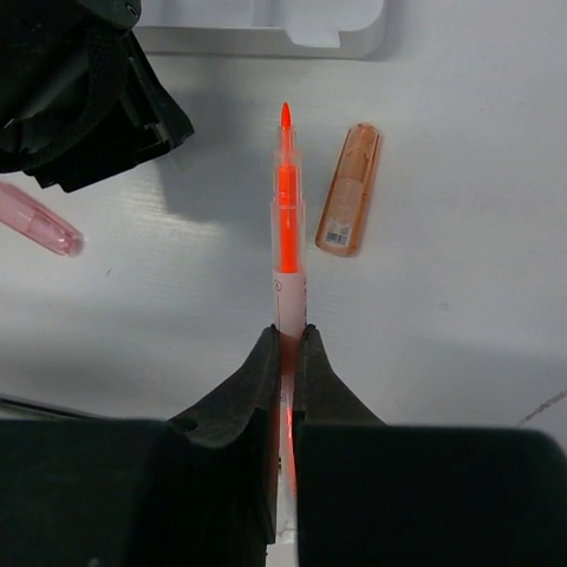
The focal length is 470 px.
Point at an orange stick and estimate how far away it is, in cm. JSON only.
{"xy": [350, 203], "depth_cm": 29.5}
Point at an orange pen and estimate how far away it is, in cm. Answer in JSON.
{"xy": [286, 225], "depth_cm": 13.0}
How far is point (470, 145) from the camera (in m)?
0.29
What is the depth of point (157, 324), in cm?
33.7
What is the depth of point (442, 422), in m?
0.30
